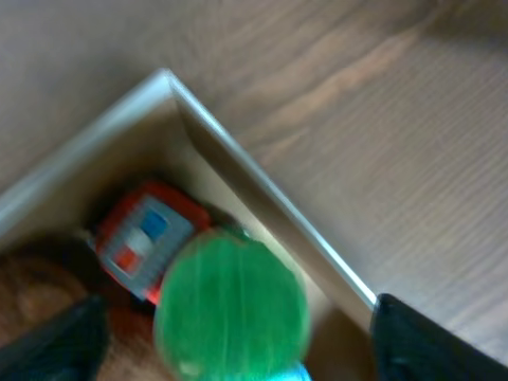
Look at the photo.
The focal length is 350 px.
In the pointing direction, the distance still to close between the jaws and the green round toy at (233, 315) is 1.2cm.
